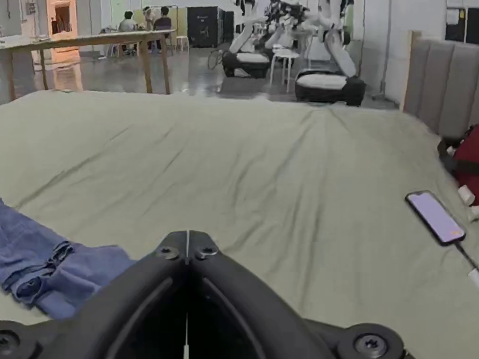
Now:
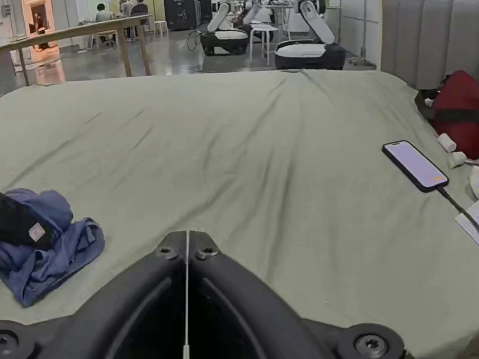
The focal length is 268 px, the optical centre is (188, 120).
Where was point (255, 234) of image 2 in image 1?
[285, 279]
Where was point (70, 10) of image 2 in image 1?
[94, 16]
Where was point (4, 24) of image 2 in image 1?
[28, 22]
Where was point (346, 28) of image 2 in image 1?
[367, 61]
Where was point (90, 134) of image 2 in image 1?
[114, 152]
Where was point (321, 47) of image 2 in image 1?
[342, 79]
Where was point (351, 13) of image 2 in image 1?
[373, 46]
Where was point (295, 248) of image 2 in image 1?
[322, 296]
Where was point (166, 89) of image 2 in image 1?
[191, 110]
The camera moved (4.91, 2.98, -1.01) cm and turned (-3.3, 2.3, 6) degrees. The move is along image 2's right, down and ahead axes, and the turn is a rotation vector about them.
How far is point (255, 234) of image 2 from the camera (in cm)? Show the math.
In image 1: (285, 279)
Lens distortion: too large to triangulate
Depth ≈ 34.3 cm
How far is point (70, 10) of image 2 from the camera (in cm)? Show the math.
In image 1: (94, 16)
Lens distortion: too large to triangulate
Depth ≈ 653.7 cm
